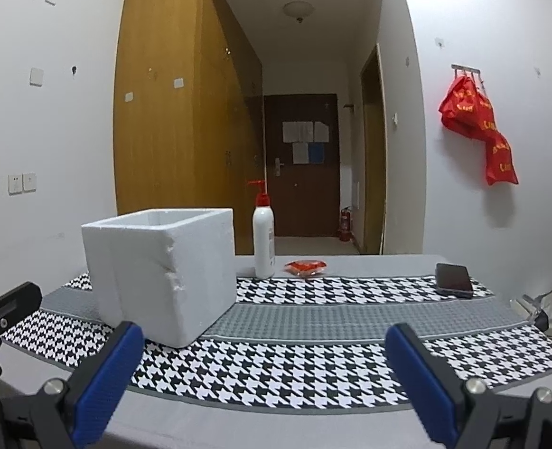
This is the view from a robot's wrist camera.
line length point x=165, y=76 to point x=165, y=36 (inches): 11.6
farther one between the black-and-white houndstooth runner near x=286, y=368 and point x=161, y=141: point x=161, y=141
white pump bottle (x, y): x=263, y=244
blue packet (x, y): Not in the image
